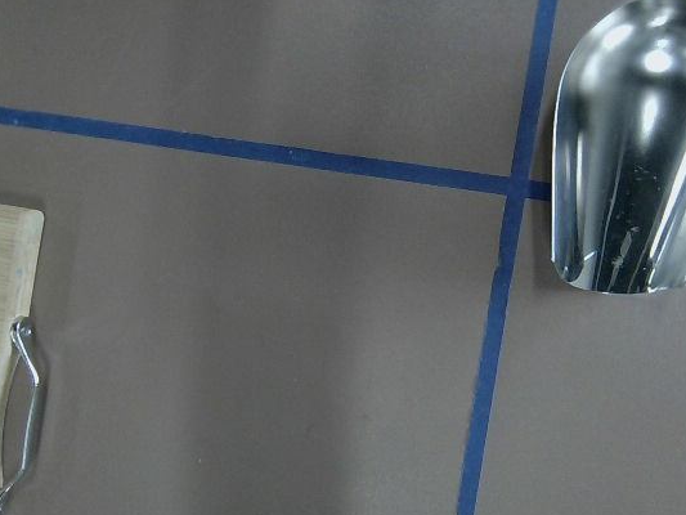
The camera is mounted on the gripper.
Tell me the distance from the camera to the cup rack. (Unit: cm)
not found
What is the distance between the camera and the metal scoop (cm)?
28.8
